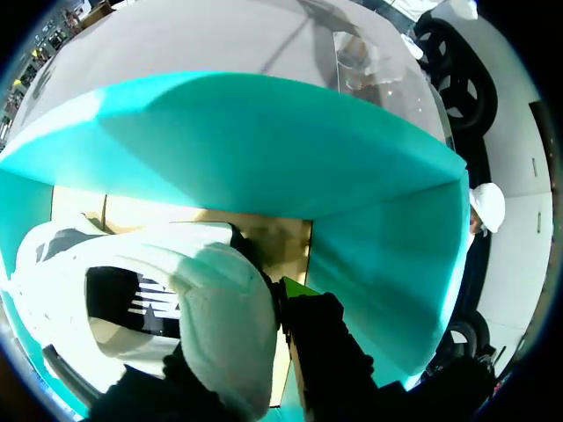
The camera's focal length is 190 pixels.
Which lies at the greater depth: point [290, 212] or point [287, 245]?
=> Point [287, 245].
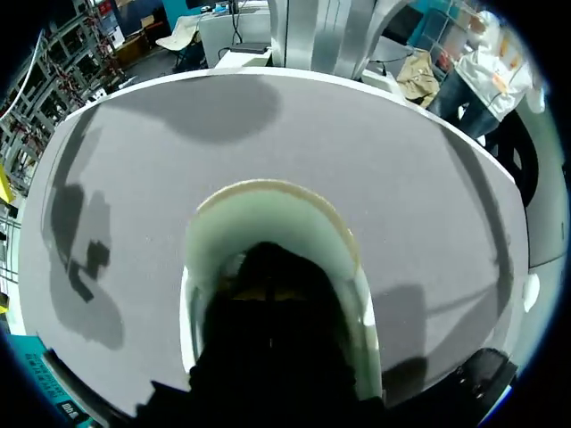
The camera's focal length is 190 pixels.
Which lies at the greater depth: point [304, 94] or point [128, 193]?
=> Point [304, 94].
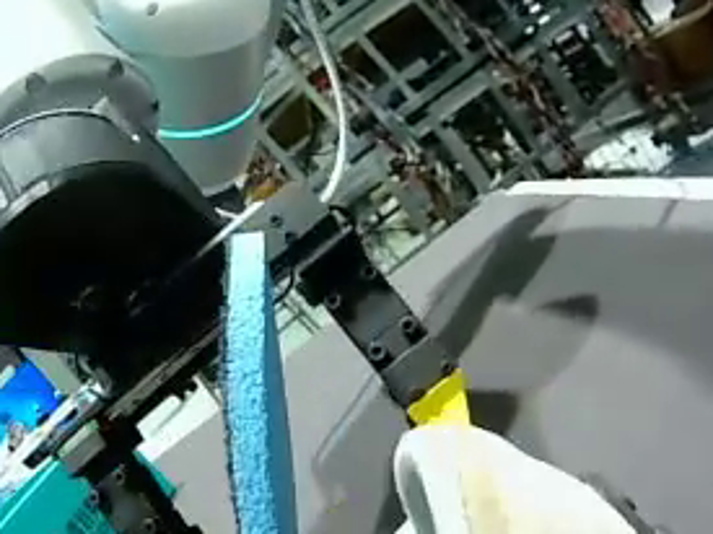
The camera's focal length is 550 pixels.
Which lies at the greater depth: point [563, 470] or point [600, 40]?
=> Point [600, 40].
